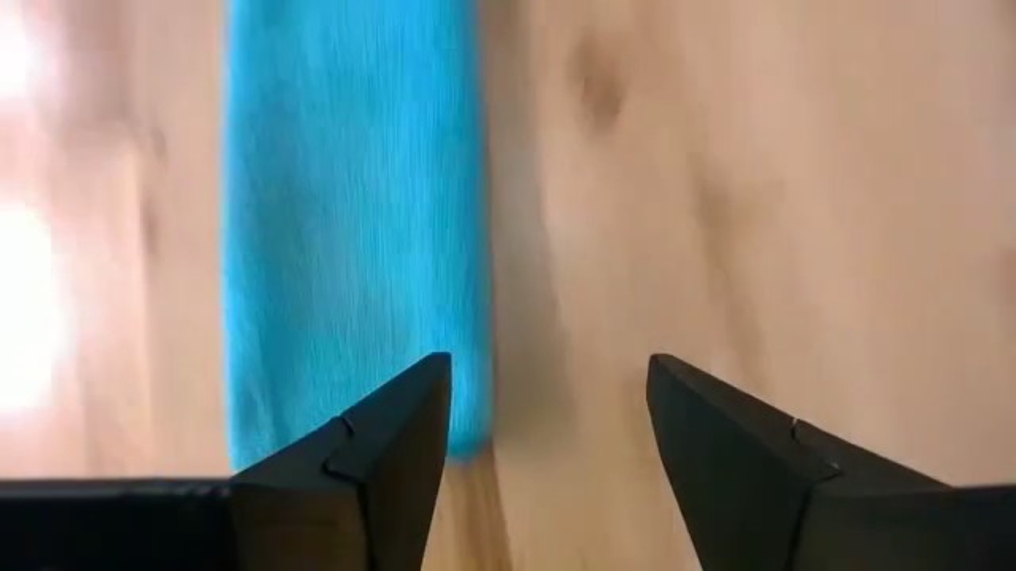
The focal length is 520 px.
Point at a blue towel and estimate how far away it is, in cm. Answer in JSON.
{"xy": [357, 292], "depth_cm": 18.9}
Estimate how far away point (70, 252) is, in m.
0.213
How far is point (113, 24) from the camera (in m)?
0.227
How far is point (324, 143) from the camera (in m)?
0.197
